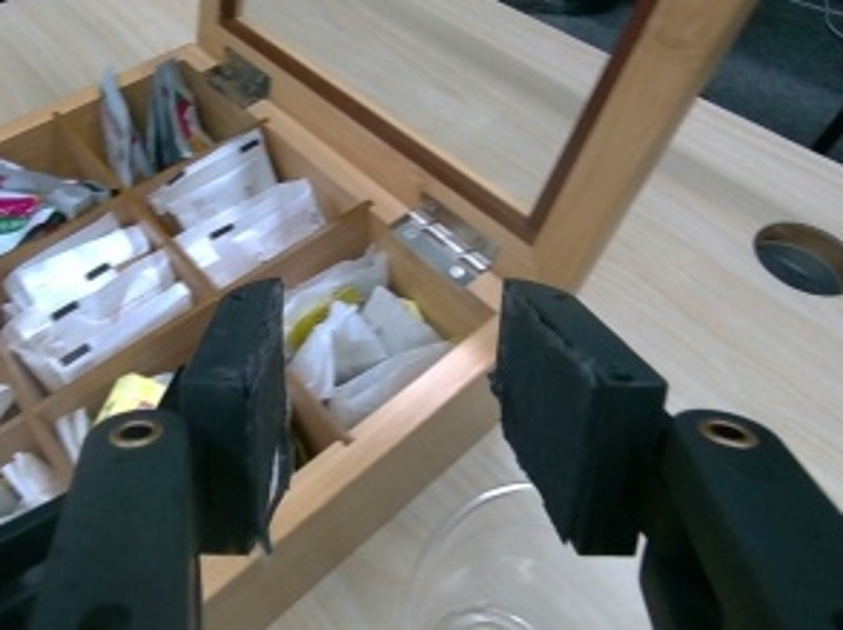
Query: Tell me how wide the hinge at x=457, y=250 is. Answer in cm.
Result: 1.9 cm
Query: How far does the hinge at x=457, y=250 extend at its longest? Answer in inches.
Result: 1.4 in
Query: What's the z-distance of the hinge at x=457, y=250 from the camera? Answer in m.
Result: 0.228 m
